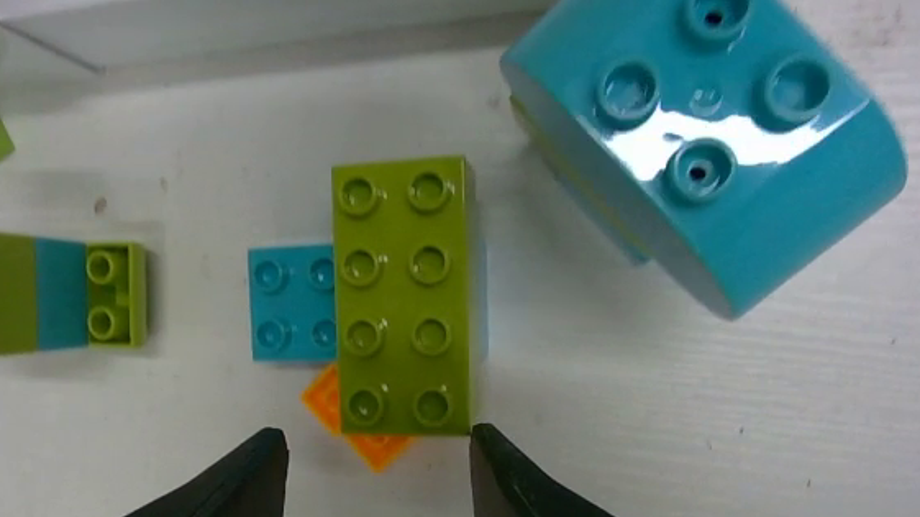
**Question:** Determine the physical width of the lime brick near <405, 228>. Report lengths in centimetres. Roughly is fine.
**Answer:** It measures about 3 centimetres.

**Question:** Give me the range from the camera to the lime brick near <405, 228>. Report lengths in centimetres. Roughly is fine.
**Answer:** Depth: 15 centimetres.

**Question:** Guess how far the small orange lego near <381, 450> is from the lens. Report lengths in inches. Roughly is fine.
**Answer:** Its depth is about 7 inches.

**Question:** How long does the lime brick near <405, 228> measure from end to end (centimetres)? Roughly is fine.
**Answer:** Probably 6 centimetres.

